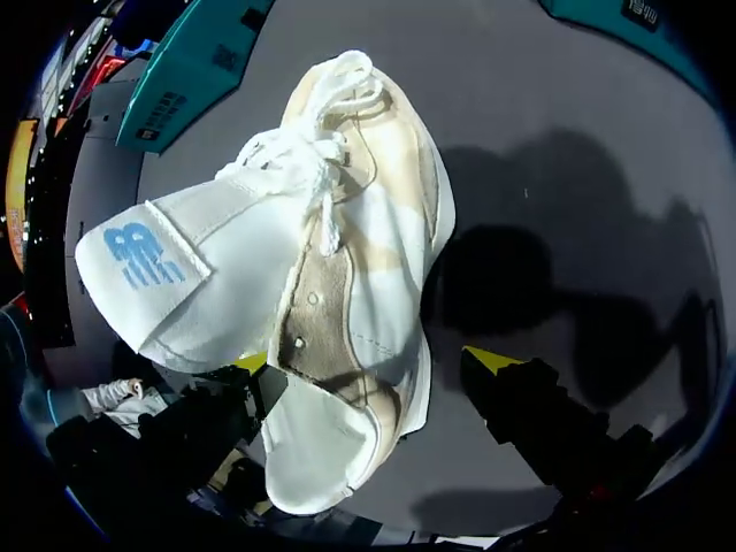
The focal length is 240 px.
In the depth comparison of the spot at pixel column 299, row 214 and the spot at pixel column 510, row 108, the closer one is the spot at pixel column 299, row 214.
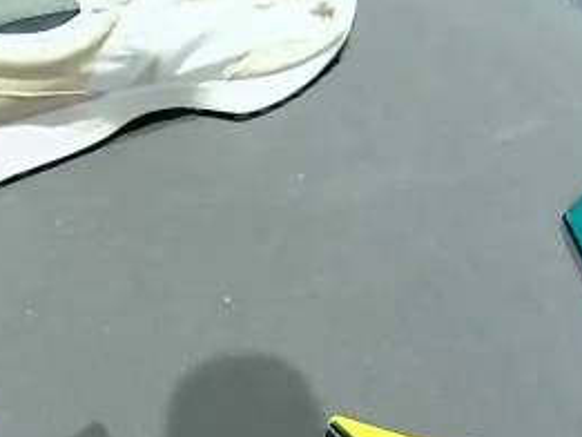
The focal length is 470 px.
In the depth comparison of the dark table at column 480, row 190 and the spot at pixel column 489, row 426, the closer one is the spot at pixel column 489, row 426.
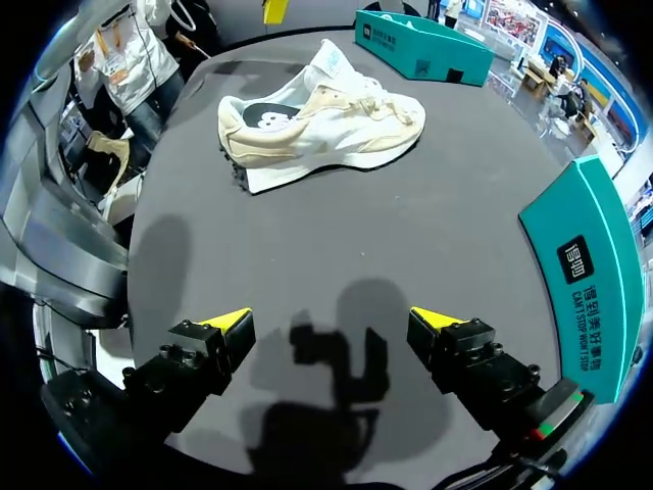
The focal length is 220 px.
In the depth comparison of the spot at pixel column 298, row 313 and the spot at pixel column 502, row 188, the closer one is the spot at pixel column 298, row 313.
